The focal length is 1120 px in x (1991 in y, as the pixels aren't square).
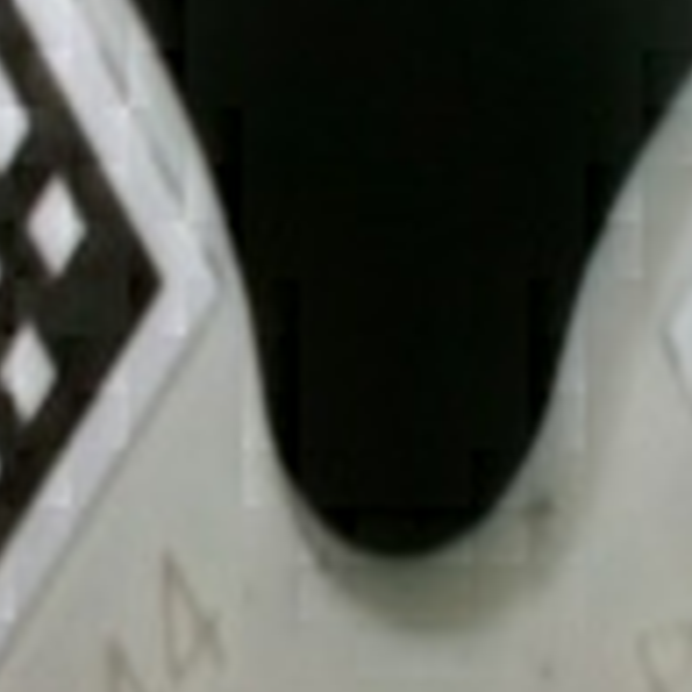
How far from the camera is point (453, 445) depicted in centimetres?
11.4

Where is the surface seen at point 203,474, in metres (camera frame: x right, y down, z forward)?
(-0.009, 0.005, 0.071)

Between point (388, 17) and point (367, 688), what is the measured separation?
0.153 ft

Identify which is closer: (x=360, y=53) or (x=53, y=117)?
(x=53, y=117)

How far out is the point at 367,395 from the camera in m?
0.112

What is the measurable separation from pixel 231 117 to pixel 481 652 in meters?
0.045

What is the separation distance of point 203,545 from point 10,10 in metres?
0.022

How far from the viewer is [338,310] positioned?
11.1 centimetres

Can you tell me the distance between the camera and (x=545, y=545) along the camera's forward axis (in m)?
0.079

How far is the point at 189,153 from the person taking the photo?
69 mm

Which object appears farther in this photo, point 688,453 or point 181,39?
point 181,39

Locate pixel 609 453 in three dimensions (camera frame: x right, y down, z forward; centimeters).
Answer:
(1.8, 0.4, 7.7)

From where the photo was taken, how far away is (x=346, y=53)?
109 mm

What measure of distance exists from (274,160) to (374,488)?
0.069 ft

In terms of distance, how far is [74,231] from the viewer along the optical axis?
0.068m

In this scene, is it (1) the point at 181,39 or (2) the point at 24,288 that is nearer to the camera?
(2) the point at 24,288

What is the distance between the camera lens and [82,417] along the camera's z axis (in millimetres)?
69

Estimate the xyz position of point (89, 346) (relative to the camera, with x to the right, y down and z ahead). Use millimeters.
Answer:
(-16, 0, 69)

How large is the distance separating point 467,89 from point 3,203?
0.055m

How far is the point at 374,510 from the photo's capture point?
113 millimetres
